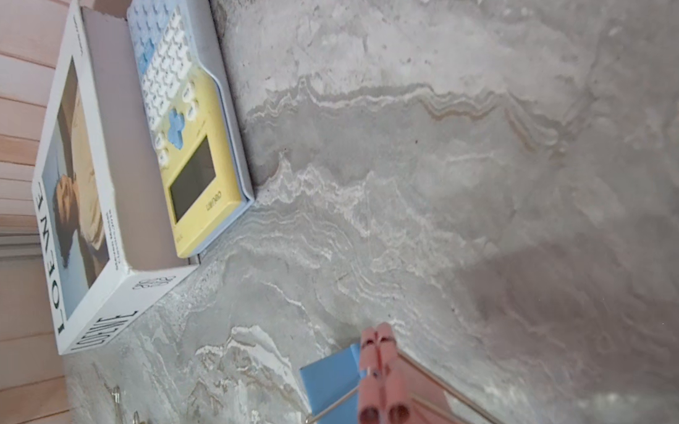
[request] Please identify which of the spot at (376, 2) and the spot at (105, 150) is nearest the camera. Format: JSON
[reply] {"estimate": "spot at (376, 2)"}
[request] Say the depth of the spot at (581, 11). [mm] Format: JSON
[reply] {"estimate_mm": 99}
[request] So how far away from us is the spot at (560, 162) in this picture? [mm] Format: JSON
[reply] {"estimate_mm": 101}
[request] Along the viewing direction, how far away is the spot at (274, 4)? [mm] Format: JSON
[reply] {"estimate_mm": 196}
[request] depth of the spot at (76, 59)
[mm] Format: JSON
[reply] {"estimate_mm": 293}
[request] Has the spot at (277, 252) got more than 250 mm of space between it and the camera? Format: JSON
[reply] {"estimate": false}
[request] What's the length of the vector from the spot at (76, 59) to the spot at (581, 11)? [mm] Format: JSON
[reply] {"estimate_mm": 300}
